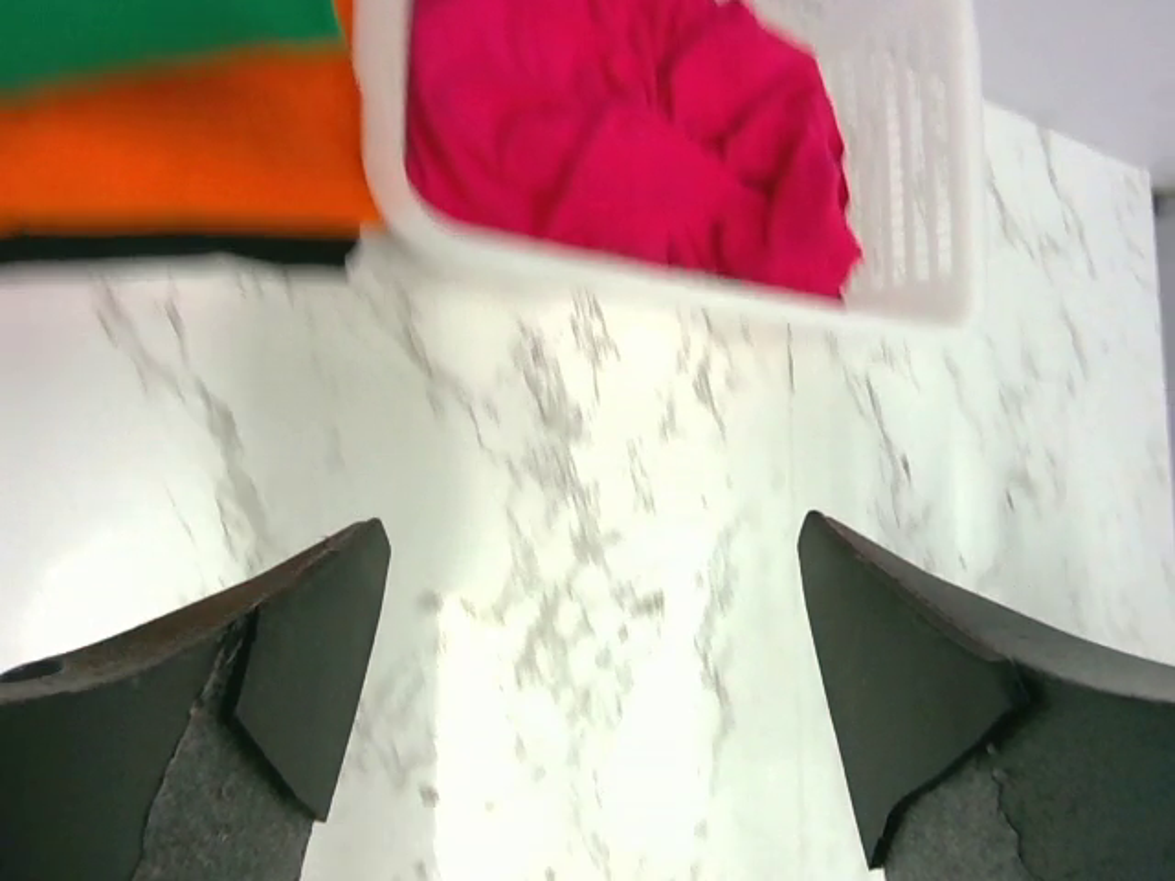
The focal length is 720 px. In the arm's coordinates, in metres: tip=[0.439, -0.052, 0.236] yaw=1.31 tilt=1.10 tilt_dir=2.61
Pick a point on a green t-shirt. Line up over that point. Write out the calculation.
Green t-shirt: at (149, 28)
Going straight down, the gripper lands at: (384, 545)
Error right in the picture ≈ -0.099 m
Error up in the picture ≈ 0.153 m
Picture right, in the arm's axes = (cos(yaw), sin(yaw)) = (cos(1.31), sin(1.31)) = (0.258, 0.966)
Picture up, in the arm's axes = (-sin(yaw), cos(yaw)) = (-0.966, 0.258)
Move = error right × picture right + error up × picture up = -0.099 × (0.258, 0.966) + 0.153 × (-0.966, 0.258) = (-0.173, -0.056) m
Target = tip + move = (0.439, -0.052) + (-0.173, -0.056) = (0.266, -0.108) m
Distance to move = √((-0.173)² + (-0.056)²) = 0.182 m
Lined up to begin with (within 0.02 m)? 0.182 ≥ 0.02, so no
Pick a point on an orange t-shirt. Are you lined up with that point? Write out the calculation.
Orange t-shirt: at (175, 155)
Going straight down, the gripper lands at: (384, 545)
Error right in the picture ≈ -0.091 m
Error up in the picture ≈ 0.121 m
Picture right, in the arm's axes = (cos(yaw), sin(yaw)) = (cos(1.31), sin(1.31)) = (0.258, 0.966)
Picture up, in the arm's axes = (-sin(yaw), cos(yaw)) = (-0.966, 0.258)
Move = error right × picture right + error up × picture up = -0.091 × (0.258, 0.966) + 0.121 × (-0.966, 0.258) = (-0.140, -0.057) m
Target = tip + move = (0.439, -0.052) + (-0.140, -0.057) = (0.299, -0.109) m
Distance to move = √((-0.140)² + (-0.057)²) = 0.151 m
Lined up (within 0.02 m)? 0.151 ≥ 0.02, so no
